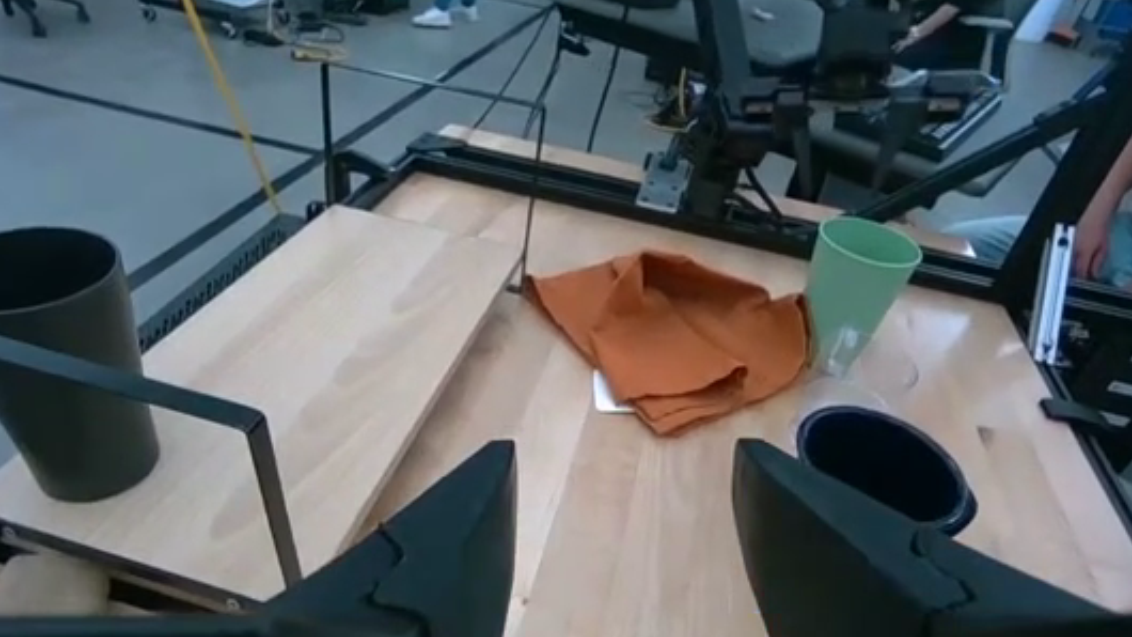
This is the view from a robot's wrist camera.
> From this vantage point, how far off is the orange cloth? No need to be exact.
Looks like 62 cm.
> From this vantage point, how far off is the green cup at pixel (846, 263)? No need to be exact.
Looks like 56 cm.
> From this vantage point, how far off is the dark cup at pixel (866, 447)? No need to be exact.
Looks like 46 cm.
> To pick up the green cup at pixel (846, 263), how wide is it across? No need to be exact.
Best guess: 7 cm.
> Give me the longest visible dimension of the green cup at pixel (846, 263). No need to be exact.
It measures roughly 12 cm.
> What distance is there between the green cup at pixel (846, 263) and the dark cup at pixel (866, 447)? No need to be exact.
17 cm or so.
